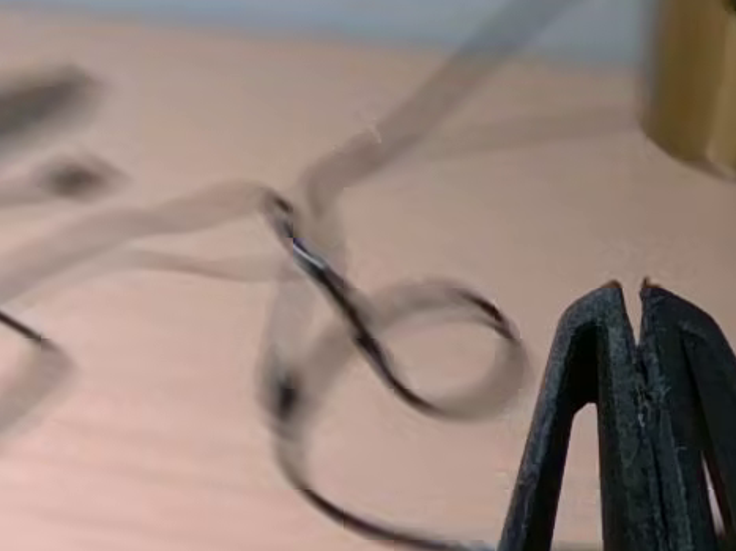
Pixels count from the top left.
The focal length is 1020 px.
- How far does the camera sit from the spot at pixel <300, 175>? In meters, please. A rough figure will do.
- 0.54 m or so.
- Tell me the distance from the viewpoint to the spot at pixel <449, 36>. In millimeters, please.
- 662 mm or so.
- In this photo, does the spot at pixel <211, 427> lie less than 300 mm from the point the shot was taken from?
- No
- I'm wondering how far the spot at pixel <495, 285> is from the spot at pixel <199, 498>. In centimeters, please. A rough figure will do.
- I get 16 cm.
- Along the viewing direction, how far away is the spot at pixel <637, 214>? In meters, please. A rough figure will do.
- 0.49 m or so.
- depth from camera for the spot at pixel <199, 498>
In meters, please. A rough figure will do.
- I'd estimate 0.37 m.
